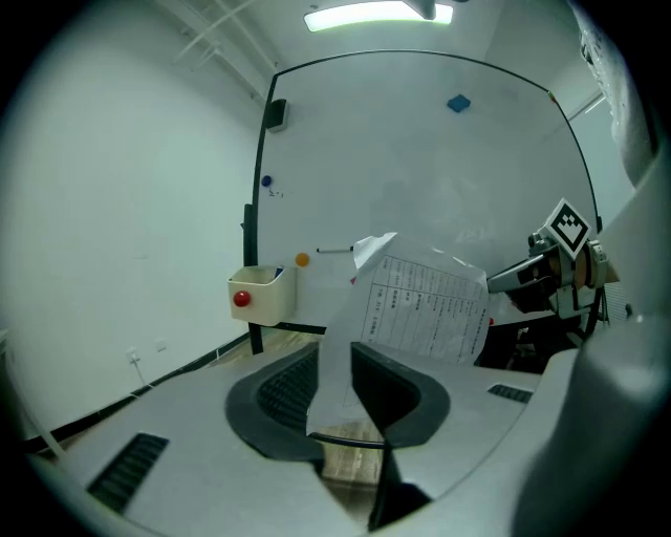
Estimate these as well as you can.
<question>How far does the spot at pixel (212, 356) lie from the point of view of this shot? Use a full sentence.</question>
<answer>The spot at pixel (212, 356) has a depth from the camera of 128.3 cm.</answer>
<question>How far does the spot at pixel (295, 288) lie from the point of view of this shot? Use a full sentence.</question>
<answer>The spot at pixel (295, 288) has a depth from the camera of 36.5 cm.</answer>
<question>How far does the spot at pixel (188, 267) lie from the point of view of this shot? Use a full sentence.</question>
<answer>The spot at pixel (188, 267) has a depth from the camera of 115.9 cm.</answer>
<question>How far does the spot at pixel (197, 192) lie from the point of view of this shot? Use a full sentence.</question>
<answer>The spot at pixel (197, 192) has a depth from the camera of 118.0 cm.</answer>
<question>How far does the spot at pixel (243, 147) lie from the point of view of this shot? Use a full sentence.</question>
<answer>The spot at pixel (243, 147) has a depth from the camera of 156.7 cm.</answer>
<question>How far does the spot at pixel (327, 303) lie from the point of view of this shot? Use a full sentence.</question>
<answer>The spot at pixel (327, 303) has a depth from the camera of 35.3 cm.</answer>
